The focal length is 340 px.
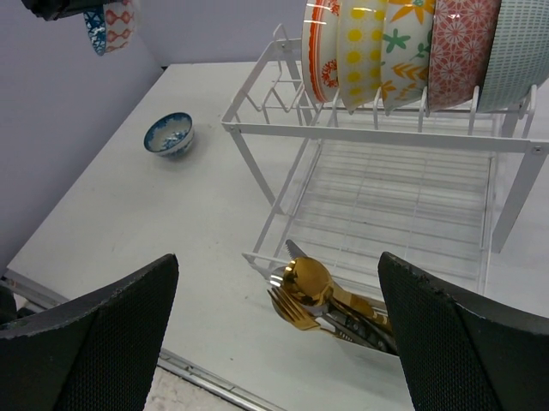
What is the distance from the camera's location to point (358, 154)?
59.8cm

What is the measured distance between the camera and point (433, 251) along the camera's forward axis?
0.469m

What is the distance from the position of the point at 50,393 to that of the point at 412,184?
53.9cm

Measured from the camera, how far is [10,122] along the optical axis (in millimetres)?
742

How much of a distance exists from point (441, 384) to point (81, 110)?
1017 millimetres

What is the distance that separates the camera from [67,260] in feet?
2.240

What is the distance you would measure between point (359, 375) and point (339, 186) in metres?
0.294

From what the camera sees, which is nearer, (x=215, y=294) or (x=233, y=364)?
(x=233, y=364)

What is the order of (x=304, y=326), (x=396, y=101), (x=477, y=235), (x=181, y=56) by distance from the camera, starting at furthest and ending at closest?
(x=181, y=56), (x=477, y=235), (x=304, y=326), (x=396, y=101)

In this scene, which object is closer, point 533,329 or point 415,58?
point 533,329

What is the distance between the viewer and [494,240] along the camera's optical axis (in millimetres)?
347

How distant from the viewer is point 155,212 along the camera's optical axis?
0.677 metres

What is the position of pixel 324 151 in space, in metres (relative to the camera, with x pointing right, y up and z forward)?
(0.080, 0.112, 0.628)

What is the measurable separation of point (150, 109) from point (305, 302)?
0.794 meters

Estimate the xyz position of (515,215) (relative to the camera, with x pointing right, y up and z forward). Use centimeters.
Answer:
(21.2, -0.4, 30.2)

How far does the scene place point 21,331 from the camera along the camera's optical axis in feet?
0.205

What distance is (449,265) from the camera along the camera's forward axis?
451 millimetres

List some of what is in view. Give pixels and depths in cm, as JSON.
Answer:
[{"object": "small blue bowl", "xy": [169, 134], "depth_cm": 78.3}]
